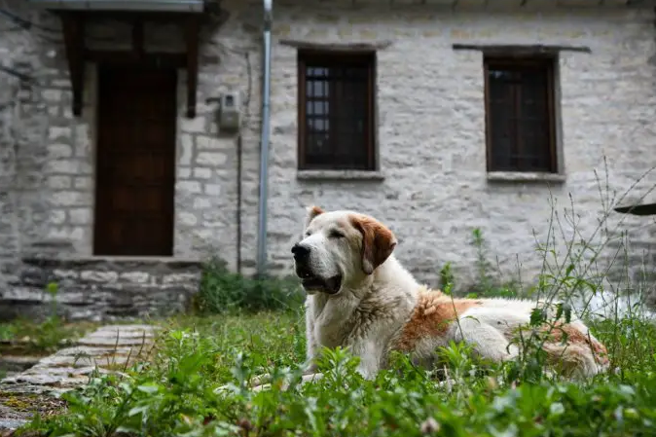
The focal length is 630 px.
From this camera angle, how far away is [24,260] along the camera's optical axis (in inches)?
312

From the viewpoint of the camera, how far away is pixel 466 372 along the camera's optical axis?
2.34 m

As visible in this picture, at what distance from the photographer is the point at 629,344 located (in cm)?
301

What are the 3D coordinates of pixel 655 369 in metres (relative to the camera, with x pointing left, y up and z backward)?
(-1.31, -0.60, -2.52)

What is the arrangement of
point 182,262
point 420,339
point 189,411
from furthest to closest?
point 182,262
point 420,339
point 189,411

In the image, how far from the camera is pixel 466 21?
349 inches

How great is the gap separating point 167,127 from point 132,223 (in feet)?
4.70

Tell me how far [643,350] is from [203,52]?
6983 mm

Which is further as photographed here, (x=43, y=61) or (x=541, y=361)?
(x=43, y=61)

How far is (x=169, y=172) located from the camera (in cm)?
883

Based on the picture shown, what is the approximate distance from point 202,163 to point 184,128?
0.54 m

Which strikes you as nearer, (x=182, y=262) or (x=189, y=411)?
(x=189, y=411)

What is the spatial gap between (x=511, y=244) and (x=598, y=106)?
7.72 ft

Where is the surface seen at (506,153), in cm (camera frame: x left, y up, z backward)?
(-255, 93, -898)

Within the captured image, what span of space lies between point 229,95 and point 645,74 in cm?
585

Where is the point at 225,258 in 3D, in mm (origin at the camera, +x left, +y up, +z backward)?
(1348, -524, -8258)

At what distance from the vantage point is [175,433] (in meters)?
1.81

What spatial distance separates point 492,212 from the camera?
8.60 metres

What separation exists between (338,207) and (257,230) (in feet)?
3.66

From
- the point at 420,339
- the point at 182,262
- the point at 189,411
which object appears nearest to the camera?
the point at 189,411

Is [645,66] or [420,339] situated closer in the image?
[420,339]

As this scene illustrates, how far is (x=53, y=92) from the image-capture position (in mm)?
8323

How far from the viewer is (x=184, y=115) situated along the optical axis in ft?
27.7
